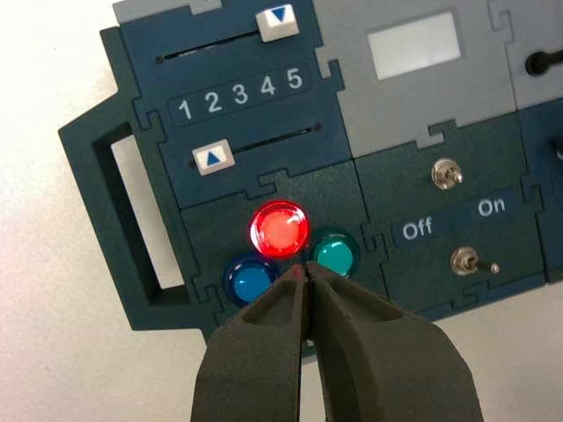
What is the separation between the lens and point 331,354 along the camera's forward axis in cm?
10.8

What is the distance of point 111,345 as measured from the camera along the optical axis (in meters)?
0.30

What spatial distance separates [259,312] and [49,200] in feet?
0.83

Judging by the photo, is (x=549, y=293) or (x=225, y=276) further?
(x=549, y=293)

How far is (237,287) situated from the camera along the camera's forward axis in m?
0.21

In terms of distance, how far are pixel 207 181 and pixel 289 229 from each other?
0.05m

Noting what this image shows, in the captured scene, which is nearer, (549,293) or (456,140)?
(456,140)

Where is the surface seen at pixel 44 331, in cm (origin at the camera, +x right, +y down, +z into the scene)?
(-18.5, 9.5, 29.4)

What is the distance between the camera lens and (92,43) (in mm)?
268

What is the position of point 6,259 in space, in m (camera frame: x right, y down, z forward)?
(-0.207, 0.037, 0.284)

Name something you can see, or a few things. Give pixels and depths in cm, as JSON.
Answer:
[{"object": "lit red button", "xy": [279, 229], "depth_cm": 20.6}]

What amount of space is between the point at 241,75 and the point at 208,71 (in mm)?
17

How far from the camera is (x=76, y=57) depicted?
0.880ft

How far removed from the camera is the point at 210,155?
0.622 feet

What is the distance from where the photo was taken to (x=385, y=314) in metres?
0.09

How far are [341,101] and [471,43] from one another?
0.08 meters

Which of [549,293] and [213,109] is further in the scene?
[549,293]

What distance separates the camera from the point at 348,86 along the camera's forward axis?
0.676 ft
